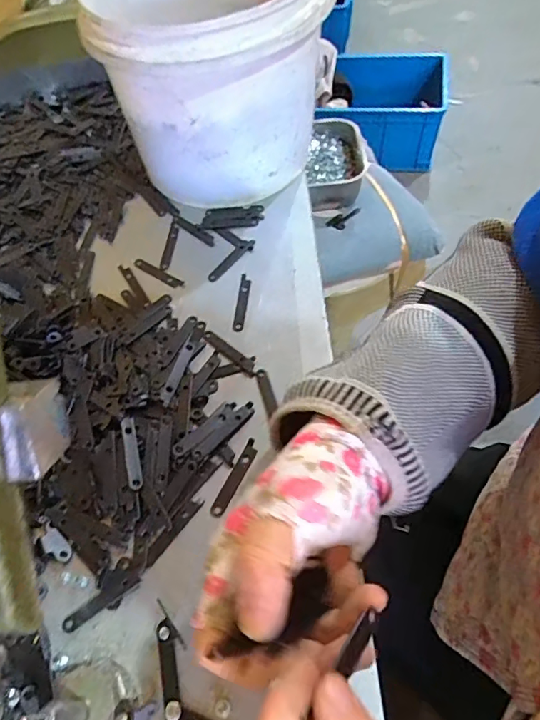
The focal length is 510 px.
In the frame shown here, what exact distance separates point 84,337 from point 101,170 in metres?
0.207

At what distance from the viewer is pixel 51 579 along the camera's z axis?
0.290m

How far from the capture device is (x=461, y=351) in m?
0.296

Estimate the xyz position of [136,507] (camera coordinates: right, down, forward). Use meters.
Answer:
(-0.083, 0.091, 0.306)

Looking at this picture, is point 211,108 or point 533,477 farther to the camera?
point 211,108

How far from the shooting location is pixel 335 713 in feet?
0.587

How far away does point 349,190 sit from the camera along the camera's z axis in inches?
31.08

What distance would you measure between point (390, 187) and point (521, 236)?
0.575 metres

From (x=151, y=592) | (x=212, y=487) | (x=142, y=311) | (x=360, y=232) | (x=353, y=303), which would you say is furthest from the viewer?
(x=353, y=303)

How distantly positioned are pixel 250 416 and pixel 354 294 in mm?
571

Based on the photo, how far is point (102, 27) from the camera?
0.348 meters

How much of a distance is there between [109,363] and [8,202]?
0.227 metres

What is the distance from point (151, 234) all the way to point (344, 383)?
10.49 inches

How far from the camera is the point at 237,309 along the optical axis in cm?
39.4

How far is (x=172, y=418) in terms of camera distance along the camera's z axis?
0.336 metres

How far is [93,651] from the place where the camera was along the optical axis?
0.270 metres

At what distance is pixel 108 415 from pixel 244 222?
21.4 centimetres

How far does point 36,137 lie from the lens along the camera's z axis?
513 millimetres

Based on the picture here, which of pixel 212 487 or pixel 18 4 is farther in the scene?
pixel 18 4

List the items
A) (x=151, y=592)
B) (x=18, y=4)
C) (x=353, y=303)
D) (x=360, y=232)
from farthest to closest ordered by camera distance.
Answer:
(x=18, y=4) → (x=353, y=303) → (x=360, y=232) → (x=151, y=592)

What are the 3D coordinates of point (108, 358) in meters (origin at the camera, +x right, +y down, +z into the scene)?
(-0.119, -0.001, 0.366)

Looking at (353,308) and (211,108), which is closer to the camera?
(211,108)

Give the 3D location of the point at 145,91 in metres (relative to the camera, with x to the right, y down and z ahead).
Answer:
(-0.092, -0.197, 0.373)
